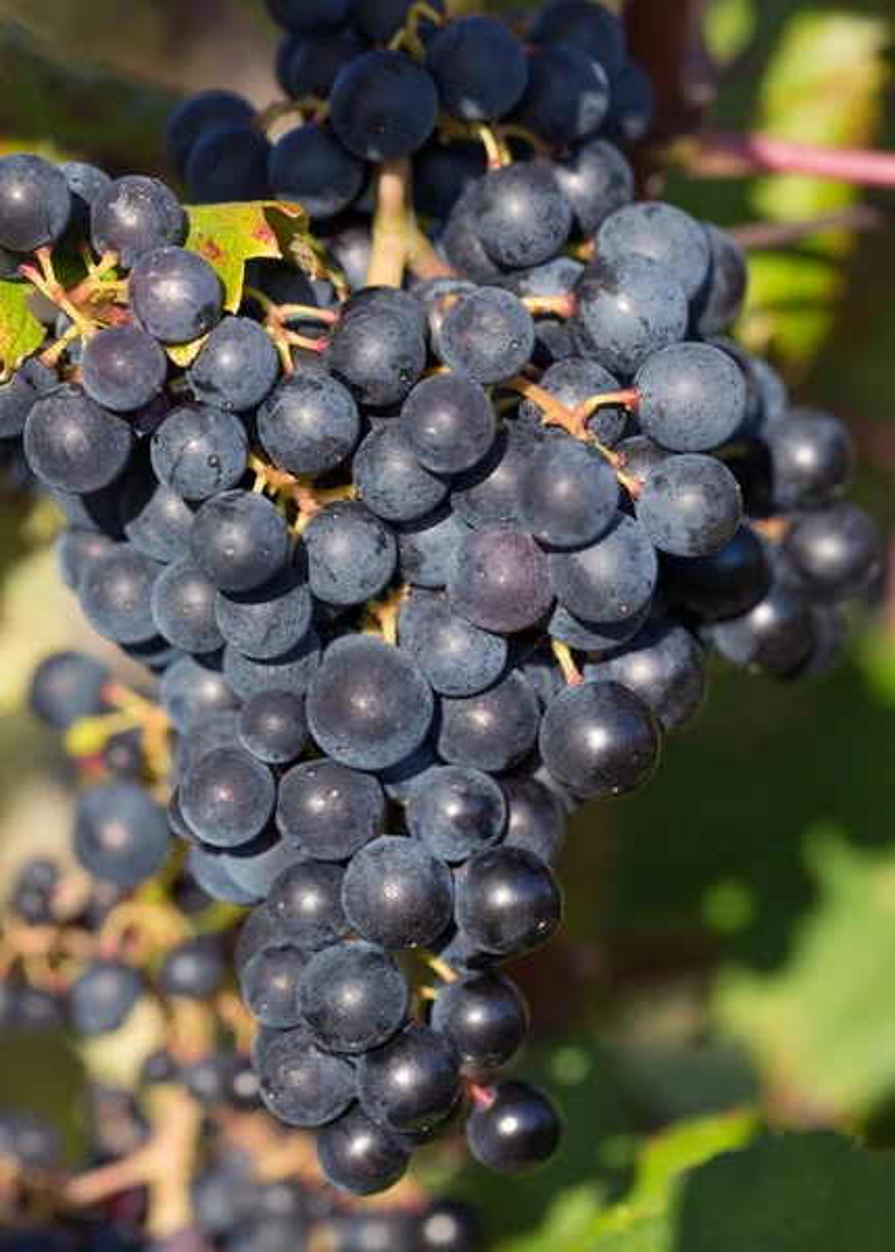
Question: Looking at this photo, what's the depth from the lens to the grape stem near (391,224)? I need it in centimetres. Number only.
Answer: 32.2

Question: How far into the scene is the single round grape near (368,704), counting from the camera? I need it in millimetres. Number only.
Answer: 295

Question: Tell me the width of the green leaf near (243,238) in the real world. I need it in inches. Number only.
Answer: 0.6

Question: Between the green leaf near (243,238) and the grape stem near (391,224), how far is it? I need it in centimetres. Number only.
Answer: 3.0

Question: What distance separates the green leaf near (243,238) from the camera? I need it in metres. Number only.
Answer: 0.299

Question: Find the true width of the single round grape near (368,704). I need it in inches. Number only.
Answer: 0.6

